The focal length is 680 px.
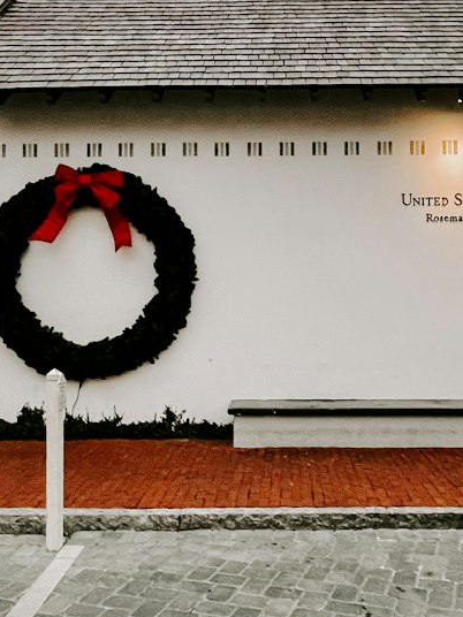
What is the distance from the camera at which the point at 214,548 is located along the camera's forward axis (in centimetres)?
561

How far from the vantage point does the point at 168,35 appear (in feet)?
32.8

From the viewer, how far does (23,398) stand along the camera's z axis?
9853 mm

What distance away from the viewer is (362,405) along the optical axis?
346 inches

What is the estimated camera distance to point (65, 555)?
219 inches

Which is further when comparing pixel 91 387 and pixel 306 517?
pixel 91 387

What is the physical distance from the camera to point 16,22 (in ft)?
34.4

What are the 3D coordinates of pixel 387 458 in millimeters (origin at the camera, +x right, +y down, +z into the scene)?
(1876, 1766, 8113)

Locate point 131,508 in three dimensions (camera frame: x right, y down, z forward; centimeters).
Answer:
(-89, 179, 633)

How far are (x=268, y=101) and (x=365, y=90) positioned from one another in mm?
1374

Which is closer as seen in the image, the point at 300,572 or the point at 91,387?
the point at 300,572

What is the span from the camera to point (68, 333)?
9758 mm

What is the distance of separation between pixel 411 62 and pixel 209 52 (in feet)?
9.32

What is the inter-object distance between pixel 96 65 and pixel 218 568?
23.3 ft

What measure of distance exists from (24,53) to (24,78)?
736 mm

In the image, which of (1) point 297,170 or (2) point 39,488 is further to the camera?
(1) point 297,170

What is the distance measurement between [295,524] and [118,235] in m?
5.01

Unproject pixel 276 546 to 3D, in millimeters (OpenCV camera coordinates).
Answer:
(385, 1922, 5640)

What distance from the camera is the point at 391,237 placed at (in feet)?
31.0

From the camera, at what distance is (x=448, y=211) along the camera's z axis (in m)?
9.39

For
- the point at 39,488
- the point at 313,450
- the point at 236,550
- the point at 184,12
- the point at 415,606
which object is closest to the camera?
the point at 415,606

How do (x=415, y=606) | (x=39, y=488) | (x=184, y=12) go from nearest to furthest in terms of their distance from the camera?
(x=415, y=606) < (x=39, y=488) < (x=184, y=12)

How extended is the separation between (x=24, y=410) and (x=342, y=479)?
4881 mm
